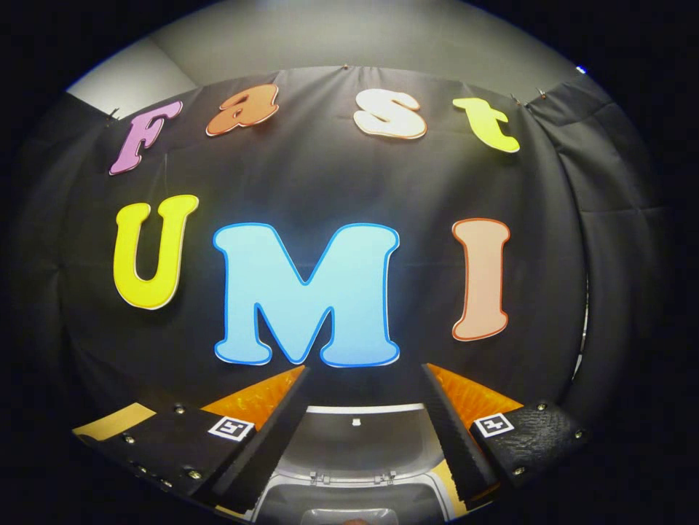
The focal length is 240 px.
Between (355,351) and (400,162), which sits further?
(400,162)

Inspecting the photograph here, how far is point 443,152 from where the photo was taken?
465 millimetres

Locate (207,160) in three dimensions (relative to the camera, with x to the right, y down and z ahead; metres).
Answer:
(-0.351, -0.281, 0.434)

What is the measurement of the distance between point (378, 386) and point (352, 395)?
5.5cm

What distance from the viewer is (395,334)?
1.301 feet

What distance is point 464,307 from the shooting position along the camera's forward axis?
1.348ft

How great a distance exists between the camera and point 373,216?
42.8 centimetres

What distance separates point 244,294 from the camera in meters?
0.392

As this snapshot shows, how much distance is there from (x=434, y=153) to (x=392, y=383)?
0.571 metres

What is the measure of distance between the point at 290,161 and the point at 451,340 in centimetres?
53.1

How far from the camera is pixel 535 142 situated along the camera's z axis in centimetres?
49.2

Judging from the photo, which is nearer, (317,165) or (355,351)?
(355,351)

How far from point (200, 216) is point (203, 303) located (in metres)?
0.203

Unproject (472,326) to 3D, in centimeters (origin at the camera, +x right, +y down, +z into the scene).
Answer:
(24.7, 14.6, 40.6)

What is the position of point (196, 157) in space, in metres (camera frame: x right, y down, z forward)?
(-0.390, -0.297, 0.433)

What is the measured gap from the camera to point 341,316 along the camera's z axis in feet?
1.294

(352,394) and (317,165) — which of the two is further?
(317,165)

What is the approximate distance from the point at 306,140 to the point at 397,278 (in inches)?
15.52

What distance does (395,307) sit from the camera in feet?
1.325

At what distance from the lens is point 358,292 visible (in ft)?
1.319

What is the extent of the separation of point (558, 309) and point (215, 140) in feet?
3.339
